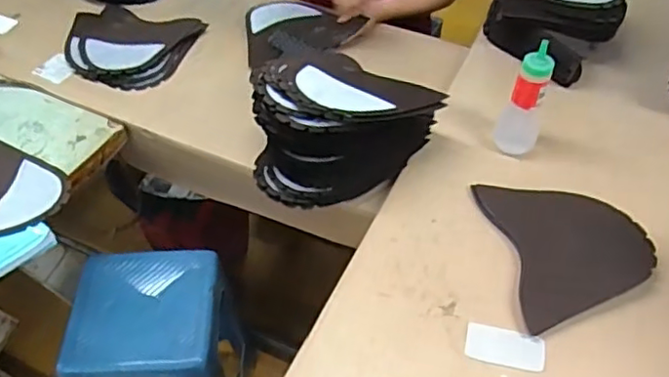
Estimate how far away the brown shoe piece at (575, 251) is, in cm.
90.2
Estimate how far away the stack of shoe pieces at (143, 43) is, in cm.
127.0
